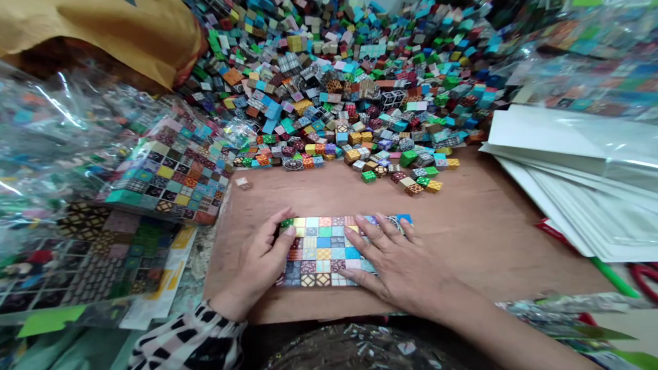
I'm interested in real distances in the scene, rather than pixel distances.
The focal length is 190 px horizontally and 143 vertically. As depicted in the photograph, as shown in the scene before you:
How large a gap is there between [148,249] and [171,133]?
9.10 inches

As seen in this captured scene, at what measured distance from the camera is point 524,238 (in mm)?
273

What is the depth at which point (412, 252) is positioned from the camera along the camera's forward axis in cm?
23.1

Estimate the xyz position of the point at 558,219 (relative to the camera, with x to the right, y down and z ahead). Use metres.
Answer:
(0.334, 0.067, 0.274)

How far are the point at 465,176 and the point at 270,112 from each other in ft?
1.364

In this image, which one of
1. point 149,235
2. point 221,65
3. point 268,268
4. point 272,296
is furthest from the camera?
point 221,65

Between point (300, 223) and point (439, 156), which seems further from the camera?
point (439, 156)

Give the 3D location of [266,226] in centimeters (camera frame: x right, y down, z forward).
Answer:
(-8.3, 7.3, 24.6)

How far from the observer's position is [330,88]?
1.231ft

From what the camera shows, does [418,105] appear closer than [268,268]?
No

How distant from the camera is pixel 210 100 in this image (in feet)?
1.456

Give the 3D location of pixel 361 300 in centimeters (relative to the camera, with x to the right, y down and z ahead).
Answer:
(4.3, 20.1, 23.7)

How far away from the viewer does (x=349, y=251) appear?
0.260 metres

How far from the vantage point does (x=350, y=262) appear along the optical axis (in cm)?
25.1

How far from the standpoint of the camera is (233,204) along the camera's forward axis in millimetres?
348

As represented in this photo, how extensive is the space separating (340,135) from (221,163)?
0.245m

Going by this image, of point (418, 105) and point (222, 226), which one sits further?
point (418, 105)

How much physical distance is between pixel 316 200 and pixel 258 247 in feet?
0.482

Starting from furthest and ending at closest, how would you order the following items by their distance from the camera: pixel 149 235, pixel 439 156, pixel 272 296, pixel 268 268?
pixel 439 156 > pixel 149 235 > pixel 272 296 > pixel 268 268

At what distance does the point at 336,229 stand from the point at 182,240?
0.265 m

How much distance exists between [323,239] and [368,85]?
15.34 inches

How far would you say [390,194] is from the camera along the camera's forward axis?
13.33 inches

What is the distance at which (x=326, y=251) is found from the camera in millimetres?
261
